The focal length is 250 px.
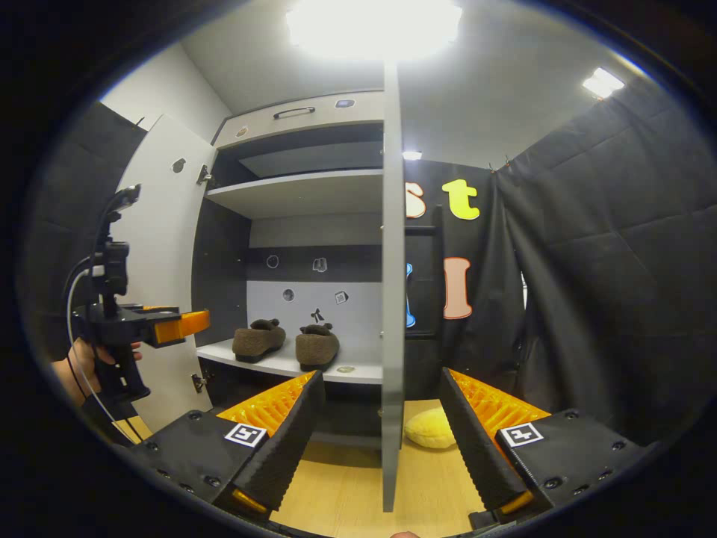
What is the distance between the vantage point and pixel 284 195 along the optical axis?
582 millimetres

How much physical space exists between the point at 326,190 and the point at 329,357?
440 mm

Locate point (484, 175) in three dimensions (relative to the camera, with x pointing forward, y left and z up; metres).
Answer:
(1.176, -0.733, 0.641)

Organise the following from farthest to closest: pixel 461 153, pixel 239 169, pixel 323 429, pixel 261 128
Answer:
1. pixel 461 153
2. pixel 239 169
3. pixel 261 128
4. pixel 323 429

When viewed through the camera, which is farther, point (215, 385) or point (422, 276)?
point (422, 276)

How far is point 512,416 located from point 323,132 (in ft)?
2.23

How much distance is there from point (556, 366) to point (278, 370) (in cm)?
99.0

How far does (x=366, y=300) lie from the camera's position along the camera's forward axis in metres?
0.73

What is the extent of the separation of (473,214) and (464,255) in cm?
28.0

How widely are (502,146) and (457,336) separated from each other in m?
1.27

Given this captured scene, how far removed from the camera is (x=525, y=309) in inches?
36.64

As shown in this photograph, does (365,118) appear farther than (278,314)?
No

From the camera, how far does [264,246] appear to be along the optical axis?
2.571 ft

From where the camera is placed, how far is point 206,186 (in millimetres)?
529

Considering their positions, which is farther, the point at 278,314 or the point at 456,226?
the point at 456,226

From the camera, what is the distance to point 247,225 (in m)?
0.79

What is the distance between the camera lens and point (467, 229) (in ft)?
3.63

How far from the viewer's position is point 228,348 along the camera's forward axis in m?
0.54

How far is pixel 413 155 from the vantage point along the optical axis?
1.28 m

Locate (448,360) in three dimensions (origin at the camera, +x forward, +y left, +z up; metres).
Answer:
(1.023, -0.431, -0.509)

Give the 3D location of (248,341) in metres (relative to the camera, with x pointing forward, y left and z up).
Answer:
(0.464, 0.247, -0.178)

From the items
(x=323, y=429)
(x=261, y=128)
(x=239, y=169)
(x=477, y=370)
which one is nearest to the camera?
(x=323, y=429)

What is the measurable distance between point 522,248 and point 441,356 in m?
0.72
